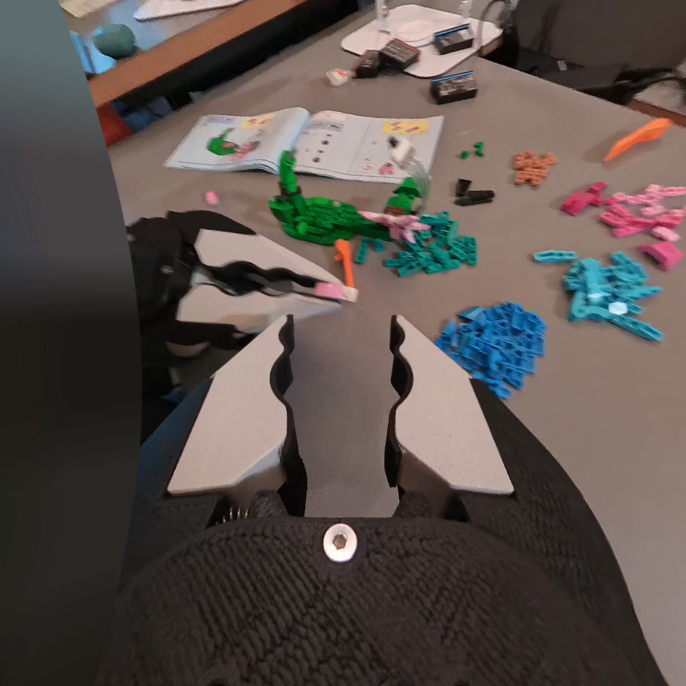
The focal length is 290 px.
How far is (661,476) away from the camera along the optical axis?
0.620 ft

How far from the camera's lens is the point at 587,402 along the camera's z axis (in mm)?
214

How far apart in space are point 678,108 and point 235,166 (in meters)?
0.53

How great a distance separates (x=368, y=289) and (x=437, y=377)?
20.4 cm

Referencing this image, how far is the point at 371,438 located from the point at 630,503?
0.560 ft

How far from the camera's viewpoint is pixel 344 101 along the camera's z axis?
437 mm

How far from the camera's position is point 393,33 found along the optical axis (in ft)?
1.60

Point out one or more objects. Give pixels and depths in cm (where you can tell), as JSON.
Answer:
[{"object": "pink flower", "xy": [406, 227]}, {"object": "open instruction booklet", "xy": [315, 141], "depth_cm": 39.0}]

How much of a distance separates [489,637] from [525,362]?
0.751 ft

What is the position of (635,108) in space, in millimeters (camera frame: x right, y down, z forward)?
(345, -276, 339)

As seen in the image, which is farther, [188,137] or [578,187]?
[188,137]

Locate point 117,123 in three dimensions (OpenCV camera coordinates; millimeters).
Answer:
(-398, -386, 507)

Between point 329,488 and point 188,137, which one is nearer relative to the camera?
point 329,488

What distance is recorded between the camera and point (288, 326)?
0.12 m

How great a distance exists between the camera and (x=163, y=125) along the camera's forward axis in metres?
0.49

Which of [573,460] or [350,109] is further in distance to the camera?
[350,109]

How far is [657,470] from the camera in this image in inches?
7.51

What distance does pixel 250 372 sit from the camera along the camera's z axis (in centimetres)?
9.6
